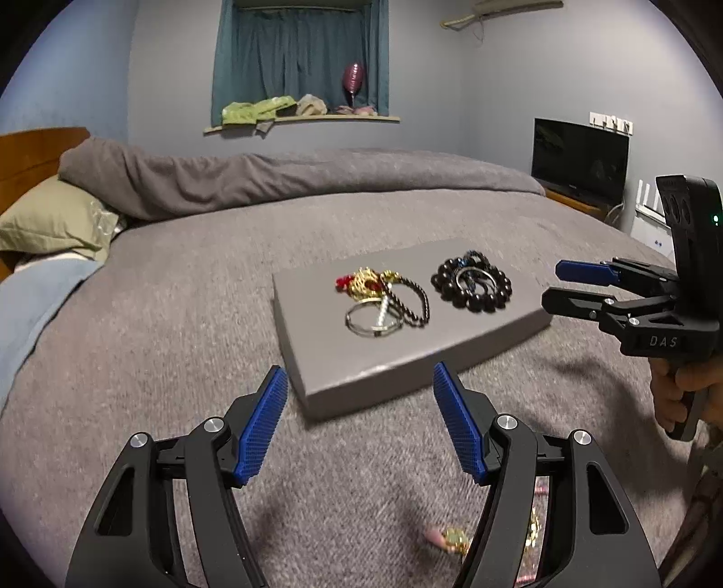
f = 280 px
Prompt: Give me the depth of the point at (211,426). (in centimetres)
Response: Somewhere near 6.9 centimetres.

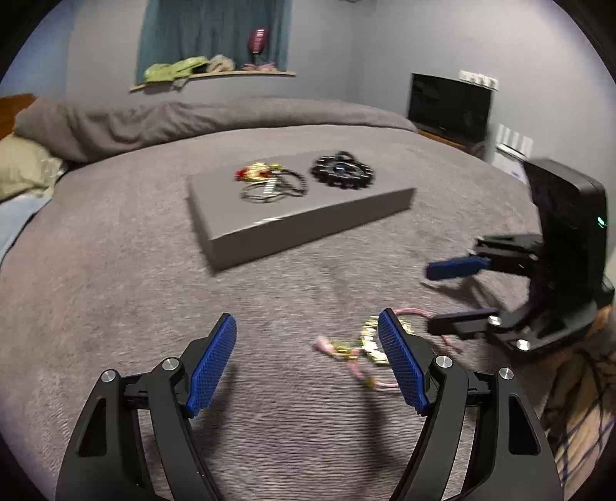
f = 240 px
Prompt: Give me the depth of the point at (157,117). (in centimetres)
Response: Somewhere near 59.8 centimetres.

